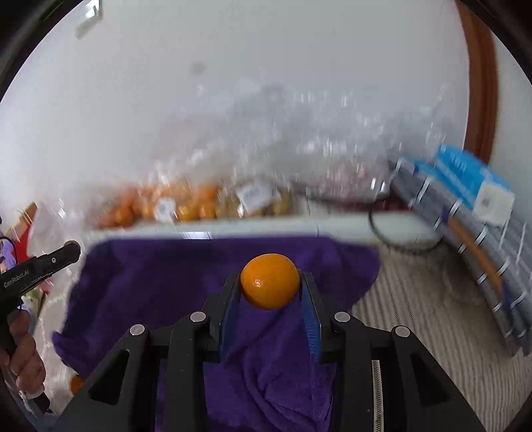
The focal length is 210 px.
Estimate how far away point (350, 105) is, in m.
0.24
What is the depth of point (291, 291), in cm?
10.7
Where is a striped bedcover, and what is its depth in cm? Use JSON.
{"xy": [432, 316], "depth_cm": 14.2}
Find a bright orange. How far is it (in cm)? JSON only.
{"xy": [270, 281], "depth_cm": 10.6}
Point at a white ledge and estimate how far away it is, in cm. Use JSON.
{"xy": [266, 227], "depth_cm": 22.7}
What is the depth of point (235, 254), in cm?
22.1
